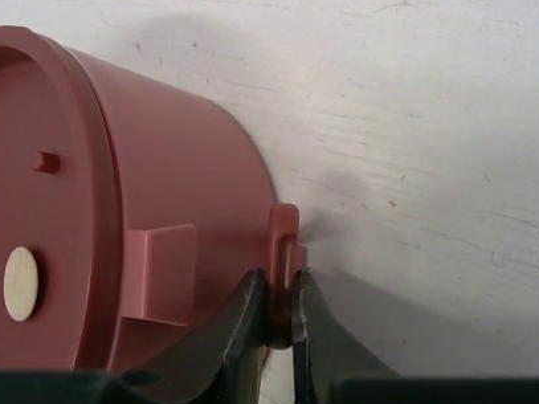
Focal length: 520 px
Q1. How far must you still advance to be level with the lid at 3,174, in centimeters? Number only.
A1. 2.8

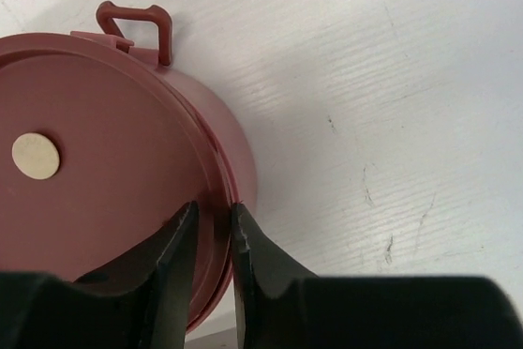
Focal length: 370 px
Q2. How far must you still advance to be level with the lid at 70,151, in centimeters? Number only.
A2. 2.1

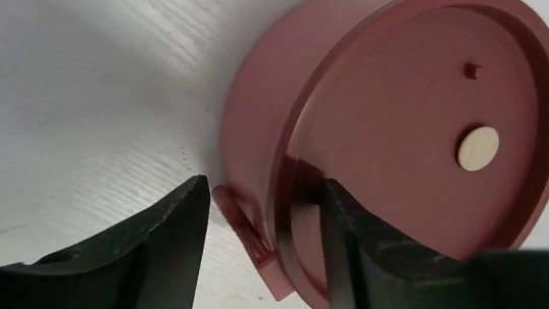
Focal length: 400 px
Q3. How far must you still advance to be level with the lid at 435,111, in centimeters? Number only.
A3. 2.5

